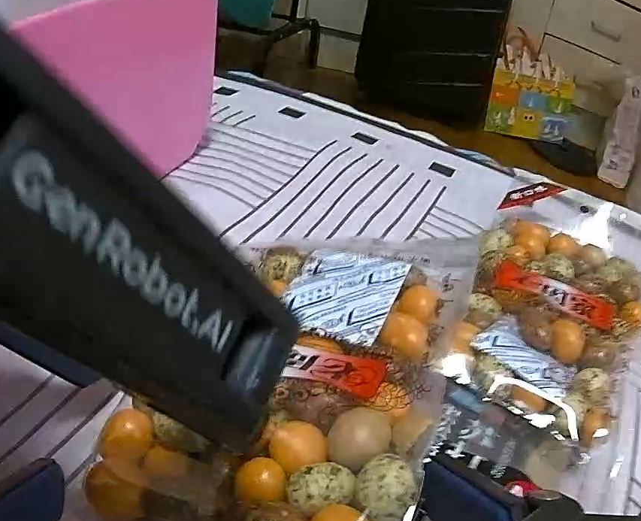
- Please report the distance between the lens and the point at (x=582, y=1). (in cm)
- ~138.0cm
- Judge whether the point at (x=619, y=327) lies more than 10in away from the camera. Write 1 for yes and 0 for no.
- 0
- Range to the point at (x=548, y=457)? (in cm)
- ~17.0cm
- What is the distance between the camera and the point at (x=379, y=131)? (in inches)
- ~15.1in
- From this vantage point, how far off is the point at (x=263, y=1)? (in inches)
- ~55.8in
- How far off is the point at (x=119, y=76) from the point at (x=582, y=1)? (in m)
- ~1.593m
